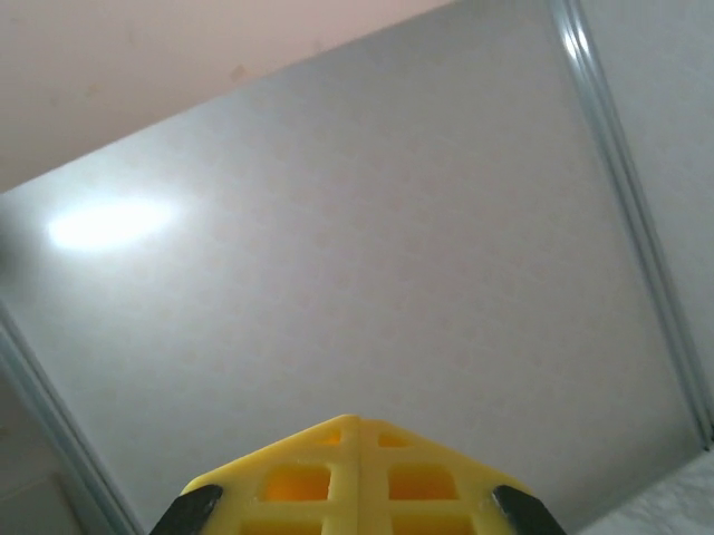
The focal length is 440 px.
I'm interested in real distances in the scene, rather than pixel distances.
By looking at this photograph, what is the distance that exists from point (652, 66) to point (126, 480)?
3.426 feet

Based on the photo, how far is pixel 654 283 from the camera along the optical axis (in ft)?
2.71

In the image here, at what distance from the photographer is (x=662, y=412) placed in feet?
2.89

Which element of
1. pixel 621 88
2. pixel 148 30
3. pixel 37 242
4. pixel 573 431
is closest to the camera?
pixel 37 242

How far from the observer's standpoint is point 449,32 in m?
0.72

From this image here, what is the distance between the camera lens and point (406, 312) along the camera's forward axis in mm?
750

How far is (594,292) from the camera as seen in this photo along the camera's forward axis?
32.38 inches

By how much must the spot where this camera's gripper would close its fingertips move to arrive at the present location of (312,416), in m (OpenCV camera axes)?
(-0.075, 0.209, 0.644)

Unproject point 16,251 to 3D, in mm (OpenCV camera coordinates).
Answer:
(-490, -28, 627)

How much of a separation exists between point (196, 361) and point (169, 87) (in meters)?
1.09

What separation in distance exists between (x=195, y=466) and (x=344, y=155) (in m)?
0.56

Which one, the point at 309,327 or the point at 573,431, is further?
the point at 573,431

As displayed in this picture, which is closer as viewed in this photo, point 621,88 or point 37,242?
point 37,242

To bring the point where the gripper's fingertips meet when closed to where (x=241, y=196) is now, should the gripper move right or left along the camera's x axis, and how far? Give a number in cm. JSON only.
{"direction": "left", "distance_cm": 17.8}

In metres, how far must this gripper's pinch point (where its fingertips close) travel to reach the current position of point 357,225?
0.63

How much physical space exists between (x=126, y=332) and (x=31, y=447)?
117.3 centimetres

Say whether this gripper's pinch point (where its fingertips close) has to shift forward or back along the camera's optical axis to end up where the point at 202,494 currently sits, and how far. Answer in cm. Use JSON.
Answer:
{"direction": "back", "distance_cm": 3.2}

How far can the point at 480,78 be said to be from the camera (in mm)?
736

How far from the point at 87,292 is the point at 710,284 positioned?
1.00m

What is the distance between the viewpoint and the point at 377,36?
0.69 m

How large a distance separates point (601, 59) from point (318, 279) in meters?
0.61

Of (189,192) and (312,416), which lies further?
(312,416)

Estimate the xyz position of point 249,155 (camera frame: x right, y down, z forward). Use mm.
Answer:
(-165, -177, 672)

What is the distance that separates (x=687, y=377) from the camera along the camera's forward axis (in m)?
0.86

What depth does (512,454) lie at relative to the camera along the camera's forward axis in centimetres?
81.9

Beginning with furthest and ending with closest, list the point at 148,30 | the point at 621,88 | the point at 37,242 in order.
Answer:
the point at 148,30
the point at 621,88
the point at 37,242

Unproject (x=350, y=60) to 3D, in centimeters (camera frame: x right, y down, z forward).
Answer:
(-1.0, -33.1, 68.9)
